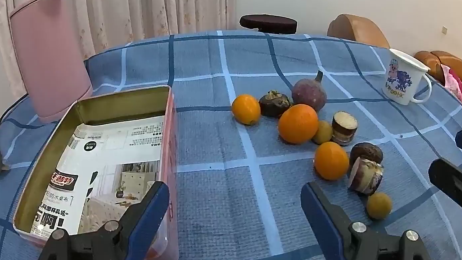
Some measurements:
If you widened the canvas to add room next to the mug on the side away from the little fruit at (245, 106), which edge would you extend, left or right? right
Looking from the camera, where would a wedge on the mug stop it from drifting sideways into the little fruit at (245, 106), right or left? left
